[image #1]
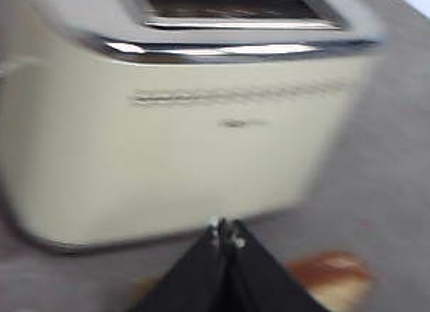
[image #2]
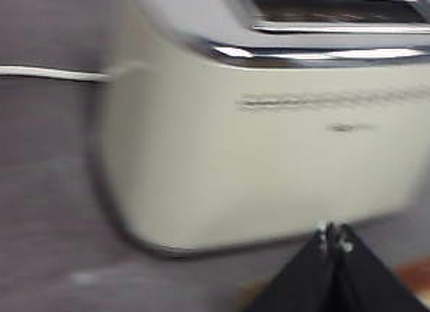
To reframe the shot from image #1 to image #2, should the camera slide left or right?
left

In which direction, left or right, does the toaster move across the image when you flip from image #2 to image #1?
left

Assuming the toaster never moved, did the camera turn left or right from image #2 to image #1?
right

